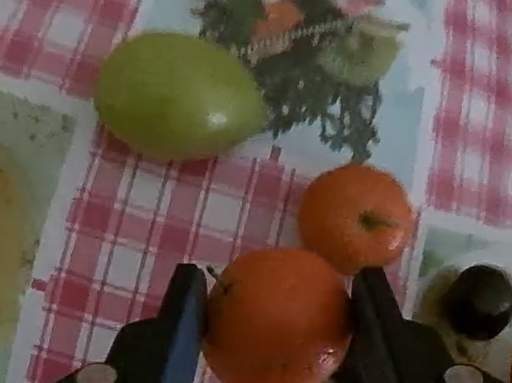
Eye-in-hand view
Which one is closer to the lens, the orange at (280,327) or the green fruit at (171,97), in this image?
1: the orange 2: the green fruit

1

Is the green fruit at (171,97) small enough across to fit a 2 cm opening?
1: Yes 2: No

2

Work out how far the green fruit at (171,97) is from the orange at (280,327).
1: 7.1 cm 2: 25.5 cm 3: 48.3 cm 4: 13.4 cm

1

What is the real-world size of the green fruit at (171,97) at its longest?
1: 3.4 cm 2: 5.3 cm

2

